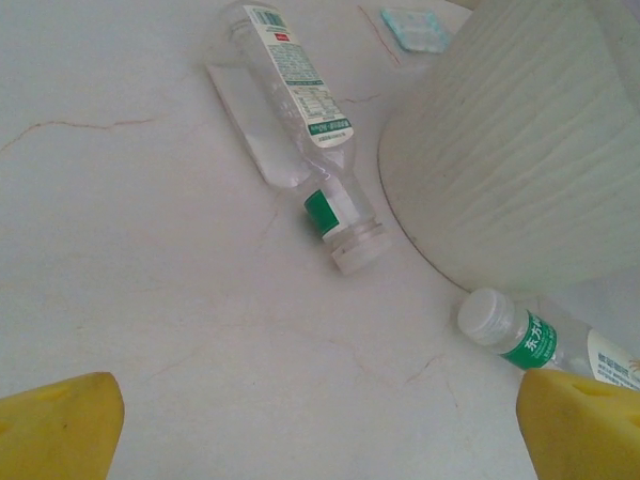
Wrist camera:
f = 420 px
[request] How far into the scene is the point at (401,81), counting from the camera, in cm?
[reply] roughly 45.1 cm
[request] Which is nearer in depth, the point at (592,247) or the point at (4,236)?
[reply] the point at (4,236)
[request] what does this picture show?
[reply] it shows two clear plastic bottles lying near a large whitish ribbed container-like object, with yellow gripper tips at the bottom corners.
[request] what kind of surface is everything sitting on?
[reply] a pale whitish surface with thin reddish crack-like lines
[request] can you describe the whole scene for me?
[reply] two clear plastic bottles with white caps and green and white labels are lying on a pale, cracked-looking surface. a big whitish ribbed object, maybe a bin or bucket, stands on the right, with a small light blue and white packet-like item behind it. yellow gripper fingers poke in at the bottom corners.
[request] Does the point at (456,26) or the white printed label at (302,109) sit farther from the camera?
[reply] the point at (456,26)
